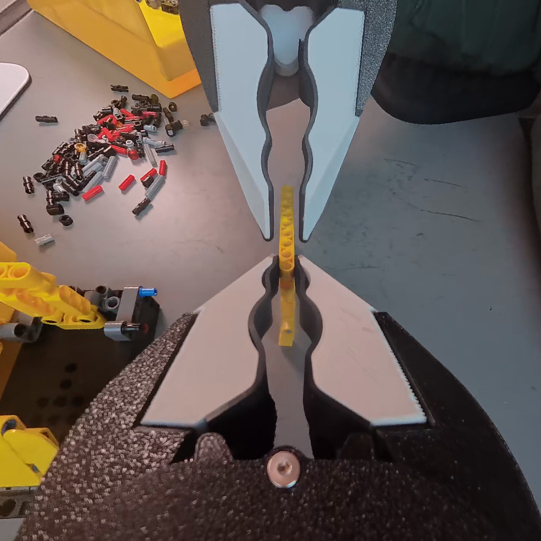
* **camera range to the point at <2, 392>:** 15.4 centimeters
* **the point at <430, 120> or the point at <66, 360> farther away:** the point at <430, 120>
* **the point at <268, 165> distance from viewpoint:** 26.0 centimeters
